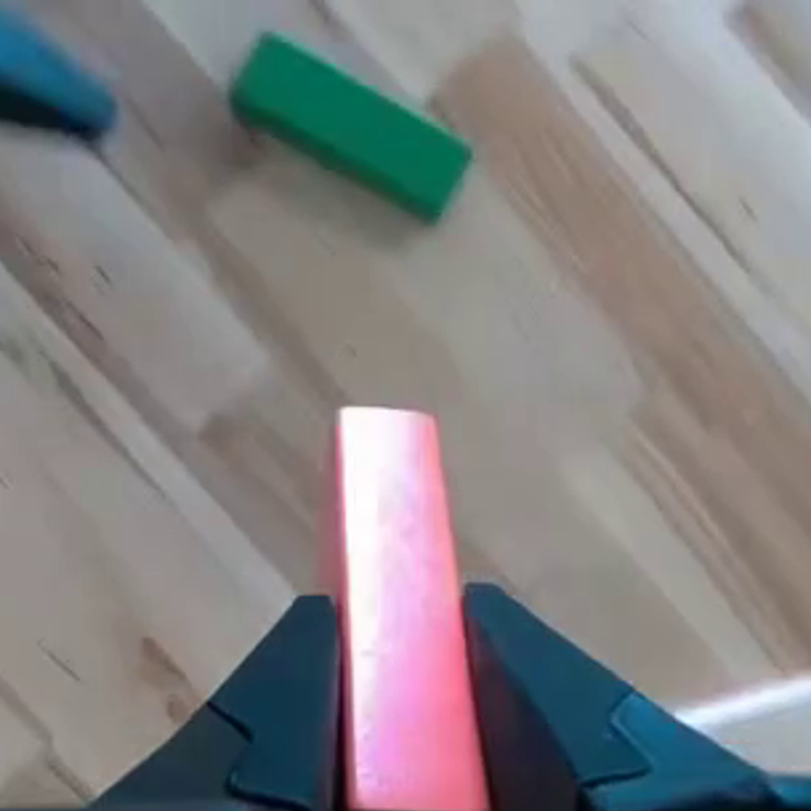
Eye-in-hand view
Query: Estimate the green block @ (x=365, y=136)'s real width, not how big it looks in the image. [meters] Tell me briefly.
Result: The real-world width of the green block @ (x=365, y=136) is close to 0.026 m.
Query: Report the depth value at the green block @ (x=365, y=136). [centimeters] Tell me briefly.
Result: The range from the camera to the green block @ (x=365, y=136) is 26.0 cm.
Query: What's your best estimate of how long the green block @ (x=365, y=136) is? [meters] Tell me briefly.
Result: At its longest, the green block @ (x=365, y=136) measures roughly 0.073 m.
